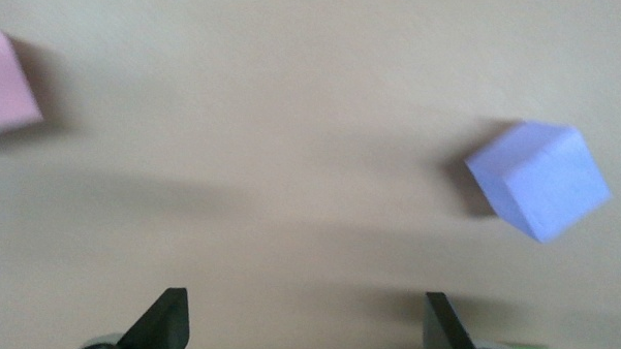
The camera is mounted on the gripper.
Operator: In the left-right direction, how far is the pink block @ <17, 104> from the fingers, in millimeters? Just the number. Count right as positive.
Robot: -204
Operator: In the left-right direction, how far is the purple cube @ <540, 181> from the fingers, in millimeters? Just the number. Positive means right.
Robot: 154
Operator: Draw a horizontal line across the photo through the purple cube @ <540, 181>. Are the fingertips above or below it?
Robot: below
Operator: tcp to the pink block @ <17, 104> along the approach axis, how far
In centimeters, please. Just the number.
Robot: 11.3
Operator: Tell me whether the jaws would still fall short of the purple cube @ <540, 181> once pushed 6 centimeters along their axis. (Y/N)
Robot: Y
